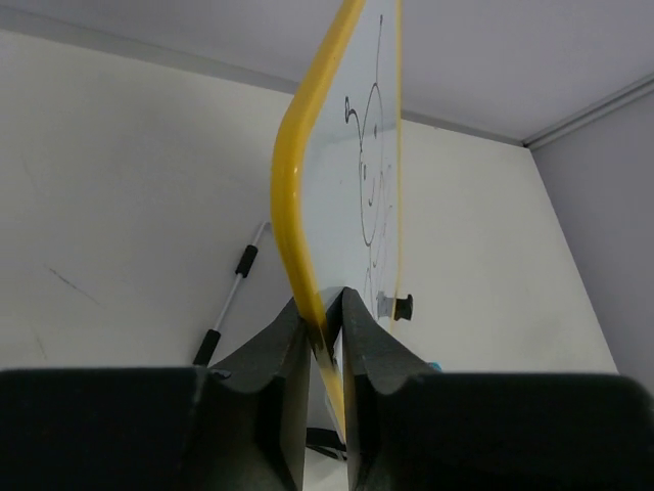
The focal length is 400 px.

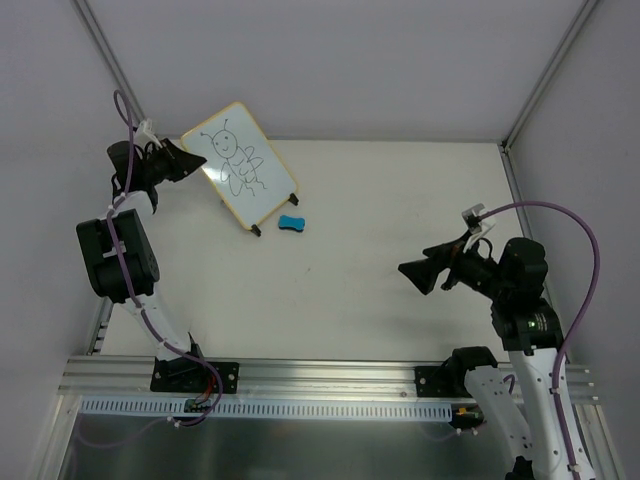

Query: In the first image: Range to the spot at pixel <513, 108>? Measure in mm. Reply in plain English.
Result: The camera depth at the spot at pixel <513, 108> is 732 mm.
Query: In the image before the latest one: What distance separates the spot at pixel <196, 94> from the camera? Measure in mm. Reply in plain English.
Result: The distance between the camera and the spot at pixel <196, 94> comes out to 355 mm.
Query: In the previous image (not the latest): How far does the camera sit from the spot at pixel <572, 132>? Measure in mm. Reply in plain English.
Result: From the lens, the spot at pixel <572, 132> is about 899 mm away.
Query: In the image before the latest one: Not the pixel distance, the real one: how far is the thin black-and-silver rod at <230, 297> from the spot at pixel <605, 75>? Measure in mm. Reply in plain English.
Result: The thin black-and-silver rod at <230, 297> and the spot at pixel <605, 75> are 772 mm apart.
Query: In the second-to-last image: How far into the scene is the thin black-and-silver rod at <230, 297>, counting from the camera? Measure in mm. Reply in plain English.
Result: In camera coordinates, the thin black-and-silver rod at <230, 297> has a depth of 308 mm.
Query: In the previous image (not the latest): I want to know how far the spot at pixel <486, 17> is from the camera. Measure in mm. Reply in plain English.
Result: From the lens, the spot at pixel <486, 17> is about 451 mm away.
